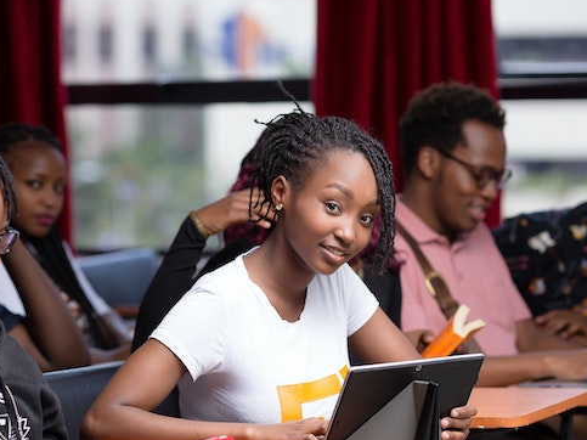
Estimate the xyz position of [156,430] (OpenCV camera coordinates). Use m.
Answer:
(-0.24, 0.37, 3.60)

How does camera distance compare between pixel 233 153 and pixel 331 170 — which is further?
pixel 233 153

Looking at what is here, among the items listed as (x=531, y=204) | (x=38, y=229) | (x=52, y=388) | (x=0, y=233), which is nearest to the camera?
(x=0, y=233)

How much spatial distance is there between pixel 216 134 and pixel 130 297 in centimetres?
145

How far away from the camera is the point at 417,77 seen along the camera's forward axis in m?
8.23

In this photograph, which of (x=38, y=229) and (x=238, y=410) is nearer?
(x=238, y=410)

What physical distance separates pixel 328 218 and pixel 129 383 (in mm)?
518

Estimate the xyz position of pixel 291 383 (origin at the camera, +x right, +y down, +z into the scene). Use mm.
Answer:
(-5, 311, 3960)

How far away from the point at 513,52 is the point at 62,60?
6.50 ft

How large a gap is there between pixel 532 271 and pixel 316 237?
2979mm

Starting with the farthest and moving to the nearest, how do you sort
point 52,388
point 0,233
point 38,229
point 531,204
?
point 531,204, point 38,229, point 52,388, point 0,233

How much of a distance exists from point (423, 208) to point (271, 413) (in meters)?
2.03

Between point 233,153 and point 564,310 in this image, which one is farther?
point 233,153

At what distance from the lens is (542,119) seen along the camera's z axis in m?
8.54

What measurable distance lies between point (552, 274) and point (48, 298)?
1.88 meters

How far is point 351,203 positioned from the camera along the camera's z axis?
391 cm

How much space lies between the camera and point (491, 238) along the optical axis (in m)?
6.29

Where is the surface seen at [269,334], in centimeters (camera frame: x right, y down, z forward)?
(-5, 22, 398)

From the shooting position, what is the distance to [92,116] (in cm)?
947

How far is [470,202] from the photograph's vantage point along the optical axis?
5.78 m

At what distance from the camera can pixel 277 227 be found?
410cm

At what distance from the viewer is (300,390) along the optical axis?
156 inches

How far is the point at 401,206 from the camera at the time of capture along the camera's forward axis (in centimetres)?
584
